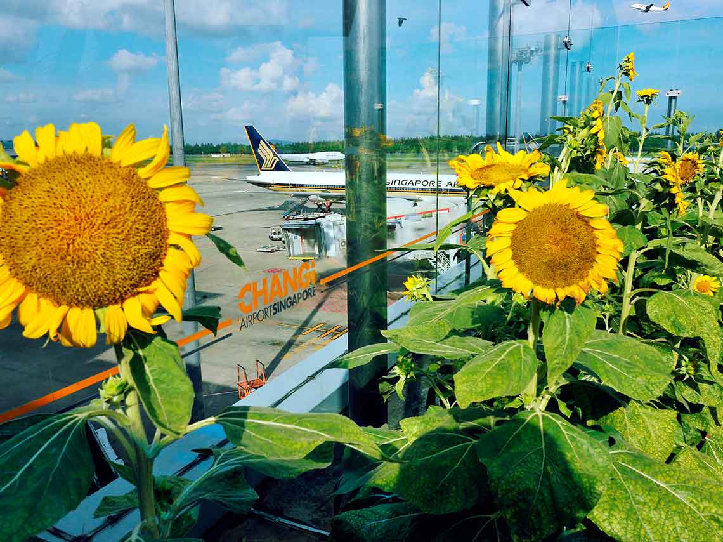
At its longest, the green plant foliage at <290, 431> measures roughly 0.192 m.
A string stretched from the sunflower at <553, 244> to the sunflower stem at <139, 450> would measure 0.632 m.
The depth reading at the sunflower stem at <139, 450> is 1.063 m.
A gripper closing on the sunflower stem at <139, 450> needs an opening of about 0.017 m.
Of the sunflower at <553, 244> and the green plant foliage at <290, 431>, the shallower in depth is the green plant foliage.
